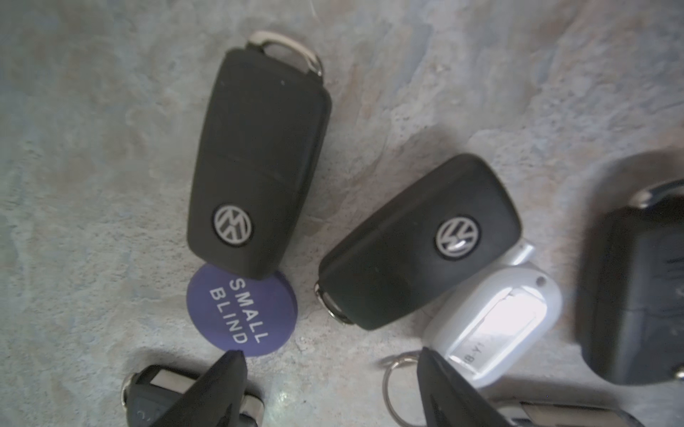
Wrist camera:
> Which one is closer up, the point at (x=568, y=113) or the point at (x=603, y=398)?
the point at (x=568, y=113)
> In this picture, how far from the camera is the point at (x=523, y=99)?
around 0.072 meters
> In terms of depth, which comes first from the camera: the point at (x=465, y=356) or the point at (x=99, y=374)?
the point at (x=465, y=356)
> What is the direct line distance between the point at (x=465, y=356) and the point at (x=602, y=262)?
around 0.056 meters
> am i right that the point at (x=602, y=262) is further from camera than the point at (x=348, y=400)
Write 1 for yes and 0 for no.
0
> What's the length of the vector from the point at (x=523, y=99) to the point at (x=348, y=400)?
around 0.135 meters
